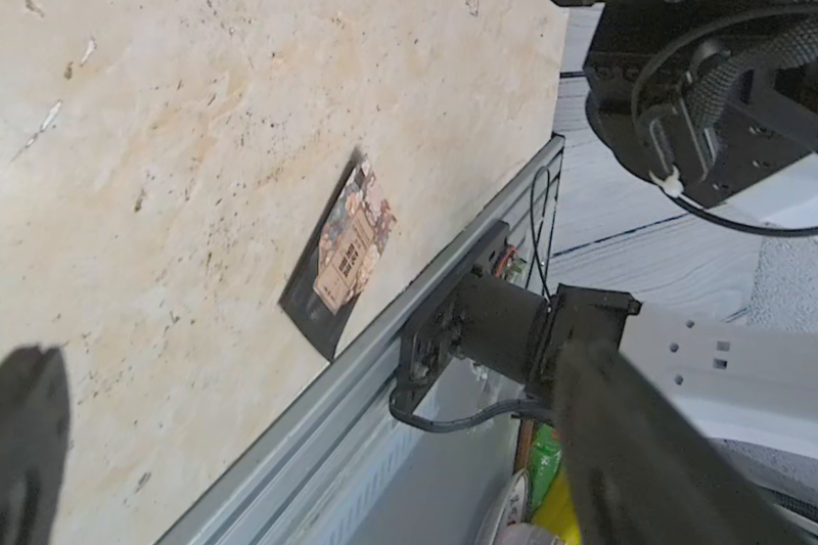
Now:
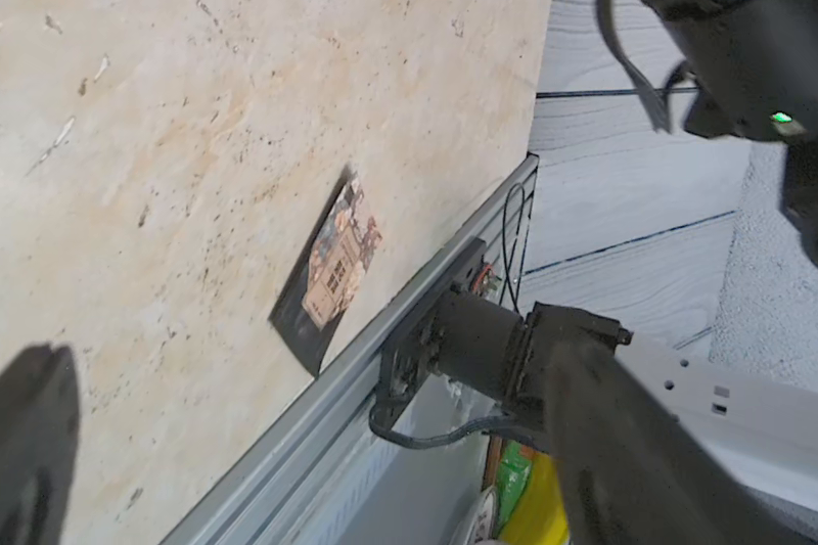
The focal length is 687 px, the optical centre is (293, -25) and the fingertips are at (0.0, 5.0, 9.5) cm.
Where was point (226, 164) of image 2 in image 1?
[226, 147]
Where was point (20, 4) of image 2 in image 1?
out of view
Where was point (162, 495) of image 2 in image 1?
[171, 480]
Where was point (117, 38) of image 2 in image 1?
[103, 20]
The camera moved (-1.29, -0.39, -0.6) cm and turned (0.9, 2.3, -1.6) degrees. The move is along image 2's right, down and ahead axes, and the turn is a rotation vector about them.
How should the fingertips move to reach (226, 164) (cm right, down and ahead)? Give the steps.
Match in image 1: (226, 147)
Lens distortion: small
With the camera's turn undone = (226, 147) rotated by (-0.9, -2.3, 1.6) degrees = (193, 157)
Shift in x = 193 − 226 = -33 px
Pixels from centre = 193 − 293 = -100 px
Depth = (focal length × move right − pixels from centre × move ahead) / shift = (687 × (-1.29) − (-100) × (-0.6)) / (-33) = (-886.23 − 60) / (-33) = -946.23 / (-33) = 28.7 cm
Right of the camera ≈ -2.8 cm
Down from the camera ≈ 7.4 cm
From the fingertips = (right, down, depth) − fingertips = (-2.8, 7.4, 28.7) − (0.0, 5.0, 9.5) = (-2.8, 2.4, 19.2) cm
Between the fingers? no
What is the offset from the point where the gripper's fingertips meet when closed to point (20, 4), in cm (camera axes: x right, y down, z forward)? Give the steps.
Match in image 1: out of view, so can't triangulate
Depth ≈ 19.3 cm
Right of the camera = (x − centre x) × depth / focal length = (20 − 293) × 19.3 / 687 = -7.7 cm
Down from the camera = (y − centre y) × depth / focal length = (4 − (-25)) × 19.3 / 687 = 0.8 cm
From the fingertips = (right, down, depth) − fingertips = (-7.7, 0.8, 19.3) − (0.0, 5.0, 9.5) = (-7.7, -4.2, 9.8) cm
Between the fingers? no
